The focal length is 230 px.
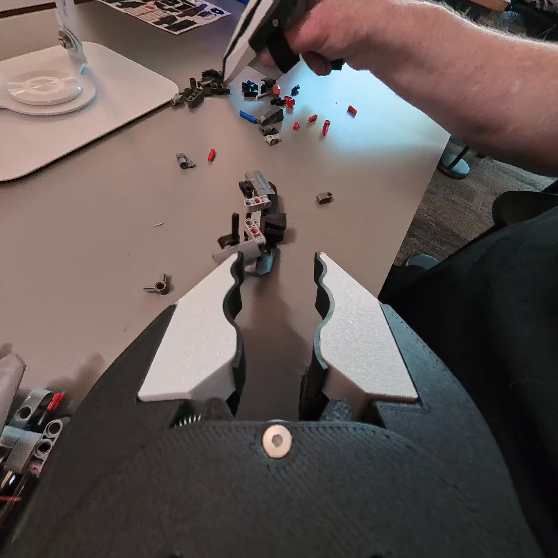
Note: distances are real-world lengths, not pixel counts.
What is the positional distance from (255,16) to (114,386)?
36.2cm

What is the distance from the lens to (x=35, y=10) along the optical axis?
33.1 centimetres

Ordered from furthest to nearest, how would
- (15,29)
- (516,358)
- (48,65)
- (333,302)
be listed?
(15,29), (48,65), (516,358), (333,302)

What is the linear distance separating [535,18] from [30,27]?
2202mm

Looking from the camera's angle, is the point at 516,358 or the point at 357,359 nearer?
the point at 357,359

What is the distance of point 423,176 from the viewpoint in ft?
0.92

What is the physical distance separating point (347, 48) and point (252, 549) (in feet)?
1.26

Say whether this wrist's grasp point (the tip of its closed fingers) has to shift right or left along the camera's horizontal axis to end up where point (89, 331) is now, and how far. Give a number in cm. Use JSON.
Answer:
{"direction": "left", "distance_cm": 12.3}

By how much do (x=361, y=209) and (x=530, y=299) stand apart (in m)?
0.15

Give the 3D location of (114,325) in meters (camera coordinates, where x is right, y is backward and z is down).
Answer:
(-0.109, -0.155, 0.031)

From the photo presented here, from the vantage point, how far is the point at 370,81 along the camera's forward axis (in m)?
0.38

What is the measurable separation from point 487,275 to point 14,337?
1.067ft

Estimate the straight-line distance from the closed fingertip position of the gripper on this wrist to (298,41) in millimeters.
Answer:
264

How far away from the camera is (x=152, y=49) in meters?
0.33

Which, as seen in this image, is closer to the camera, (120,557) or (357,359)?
(120,557)

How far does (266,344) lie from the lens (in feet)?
0.54

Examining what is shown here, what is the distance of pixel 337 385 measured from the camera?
0.219 feet

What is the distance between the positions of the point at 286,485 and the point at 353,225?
21.9 centimetres

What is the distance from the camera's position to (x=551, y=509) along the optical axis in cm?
10.5

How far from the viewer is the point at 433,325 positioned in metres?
0.19

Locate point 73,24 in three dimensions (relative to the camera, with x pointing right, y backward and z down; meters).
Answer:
(-0.222, -0.253, -0.275)

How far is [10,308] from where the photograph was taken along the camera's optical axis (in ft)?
0.49

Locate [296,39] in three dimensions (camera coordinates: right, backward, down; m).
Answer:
(0.019, -0.253, -0.259)

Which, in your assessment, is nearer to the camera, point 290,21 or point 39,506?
point 39,506

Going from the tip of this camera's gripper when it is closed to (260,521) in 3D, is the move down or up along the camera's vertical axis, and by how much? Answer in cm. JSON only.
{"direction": "down", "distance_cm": 5.6}

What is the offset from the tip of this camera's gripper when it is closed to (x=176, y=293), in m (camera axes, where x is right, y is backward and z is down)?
(-0.075, -0.020, 0.026)

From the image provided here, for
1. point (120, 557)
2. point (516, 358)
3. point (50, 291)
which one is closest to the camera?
point (120, 557)
